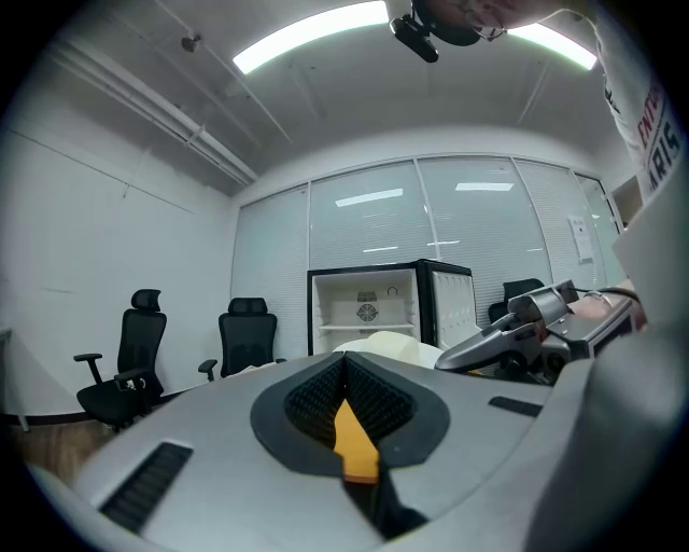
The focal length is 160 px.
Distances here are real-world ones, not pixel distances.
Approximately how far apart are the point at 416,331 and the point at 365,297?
289mm

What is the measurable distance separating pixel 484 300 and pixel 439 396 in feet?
4.341

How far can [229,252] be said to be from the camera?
5.820 feet

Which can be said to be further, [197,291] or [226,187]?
[226,187]

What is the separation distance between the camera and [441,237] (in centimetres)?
110.4

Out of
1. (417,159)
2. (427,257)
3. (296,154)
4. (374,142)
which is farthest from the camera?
(296,154)

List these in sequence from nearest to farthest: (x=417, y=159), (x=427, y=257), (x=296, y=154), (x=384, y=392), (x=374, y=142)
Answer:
(x=384, y=392)
(x=427, y=257)
(x=417, y=159)
(x=374, y=142)
(x=296, y=154)

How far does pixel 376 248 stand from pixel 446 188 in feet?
2.664

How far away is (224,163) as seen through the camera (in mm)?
1464

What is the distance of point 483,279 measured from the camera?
0.964 m

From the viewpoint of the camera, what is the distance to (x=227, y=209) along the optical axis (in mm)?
1871

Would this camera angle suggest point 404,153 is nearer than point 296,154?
Yes

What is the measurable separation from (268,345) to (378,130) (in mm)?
2439

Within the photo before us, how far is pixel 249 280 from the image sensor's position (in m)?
1.597

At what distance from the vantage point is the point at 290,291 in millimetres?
1413

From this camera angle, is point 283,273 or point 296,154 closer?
point 283,273

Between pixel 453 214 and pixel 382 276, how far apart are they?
1018mm

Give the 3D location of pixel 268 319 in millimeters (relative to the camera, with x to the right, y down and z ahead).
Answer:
(-655, 400, 1315)

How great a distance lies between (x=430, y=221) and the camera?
3.783 feet

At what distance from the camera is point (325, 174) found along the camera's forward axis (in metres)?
1.511

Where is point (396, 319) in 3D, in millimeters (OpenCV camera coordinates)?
(233, 202, 681)

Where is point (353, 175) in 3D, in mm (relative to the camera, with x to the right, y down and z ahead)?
(96, -960, 1438)

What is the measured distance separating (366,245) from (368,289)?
62.5 cm
